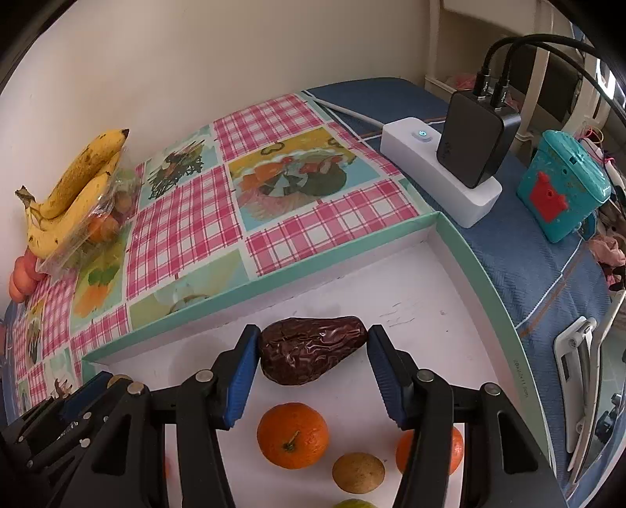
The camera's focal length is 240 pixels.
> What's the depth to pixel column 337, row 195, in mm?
The camera is 176mm from pixel column 337, row 195.
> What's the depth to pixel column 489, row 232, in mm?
Estimated at 157mm.
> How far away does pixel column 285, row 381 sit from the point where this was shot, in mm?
The depth is 108mm.
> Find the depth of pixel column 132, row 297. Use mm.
166mm.
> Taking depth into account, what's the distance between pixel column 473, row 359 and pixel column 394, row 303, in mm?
Around 65mm.
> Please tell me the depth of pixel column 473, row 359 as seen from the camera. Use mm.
Roughly 116mm from the viewpoint.
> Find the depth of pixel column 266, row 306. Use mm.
Its depth is about 147mm.
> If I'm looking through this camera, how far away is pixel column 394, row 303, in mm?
It's 139mm away.
